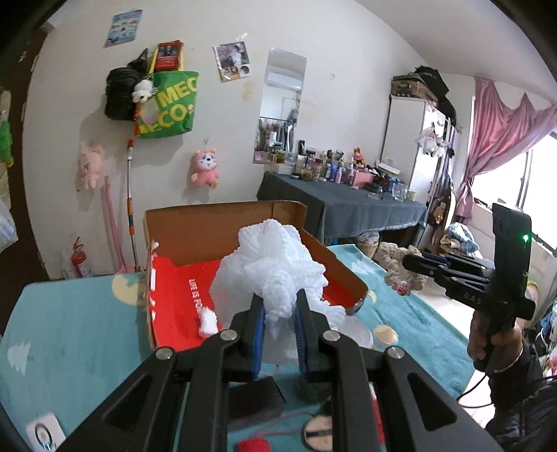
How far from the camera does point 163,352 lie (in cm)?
6.2

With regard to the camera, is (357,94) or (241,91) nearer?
(241,91)

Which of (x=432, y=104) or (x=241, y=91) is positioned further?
(x=432, y=104)

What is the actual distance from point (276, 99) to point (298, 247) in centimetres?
144.6

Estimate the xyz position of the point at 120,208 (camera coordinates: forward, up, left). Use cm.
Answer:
(106.7, 20.6, 100.0)

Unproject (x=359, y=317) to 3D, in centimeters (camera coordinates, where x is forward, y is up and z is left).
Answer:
(37.9, -15.0, -15.7)

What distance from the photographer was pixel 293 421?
0.20 m

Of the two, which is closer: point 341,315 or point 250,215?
point 341,315

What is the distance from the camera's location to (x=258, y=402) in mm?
167

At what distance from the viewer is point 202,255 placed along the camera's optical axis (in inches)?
18.03

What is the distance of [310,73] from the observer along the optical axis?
3.919 feet

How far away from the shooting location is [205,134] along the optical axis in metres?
1.14

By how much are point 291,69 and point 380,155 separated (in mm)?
1237

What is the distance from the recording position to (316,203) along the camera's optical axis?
98.2cm

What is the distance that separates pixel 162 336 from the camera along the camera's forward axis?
250mm

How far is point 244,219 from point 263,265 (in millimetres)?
360

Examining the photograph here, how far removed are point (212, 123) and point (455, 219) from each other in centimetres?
263.2
